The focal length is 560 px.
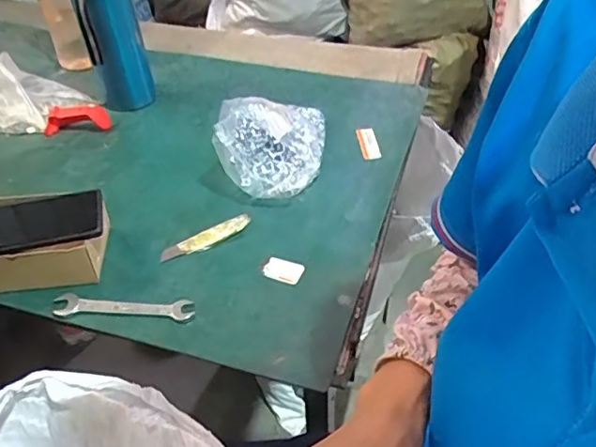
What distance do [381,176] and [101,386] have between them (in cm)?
43.9

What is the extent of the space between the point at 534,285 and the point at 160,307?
43.6 cm

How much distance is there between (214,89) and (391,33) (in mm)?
696

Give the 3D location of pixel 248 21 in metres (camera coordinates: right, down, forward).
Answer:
(-0.151, -0.618, 1.724)

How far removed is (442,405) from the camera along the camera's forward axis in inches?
12.39

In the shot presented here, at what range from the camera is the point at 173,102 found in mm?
994

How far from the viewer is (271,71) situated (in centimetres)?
102.0

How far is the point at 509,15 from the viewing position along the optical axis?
1.112m

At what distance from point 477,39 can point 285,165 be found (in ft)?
3.061

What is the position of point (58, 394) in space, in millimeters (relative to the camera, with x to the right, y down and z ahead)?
(-187, 134, 449)

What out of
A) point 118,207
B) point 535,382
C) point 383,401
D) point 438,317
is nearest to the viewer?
point 535,382

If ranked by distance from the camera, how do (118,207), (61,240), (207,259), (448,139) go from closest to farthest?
(61,240), (207,259), (118,207), (448,139)

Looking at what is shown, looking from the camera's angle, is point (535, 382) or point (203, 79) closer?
point (535, 382)

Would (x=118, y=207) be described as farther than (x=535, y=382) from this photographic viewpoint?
Yes

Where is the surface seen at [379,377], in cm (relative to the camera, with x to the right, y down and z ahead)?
(5.5, 10.3, 37.4)

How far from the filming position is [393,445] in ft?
1.048

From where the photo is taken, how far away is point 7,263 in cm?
57.1

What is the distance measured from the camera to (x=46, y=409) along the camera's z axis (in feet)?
1.535

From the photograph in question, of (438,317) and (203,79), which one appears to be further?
(203,79)

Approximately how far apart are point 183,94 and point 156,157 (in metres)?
0.207

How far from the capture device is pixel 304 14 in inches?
61.27

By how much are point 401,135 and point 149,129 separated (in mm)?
404

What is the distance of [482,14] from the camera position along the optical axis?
55.32 inches
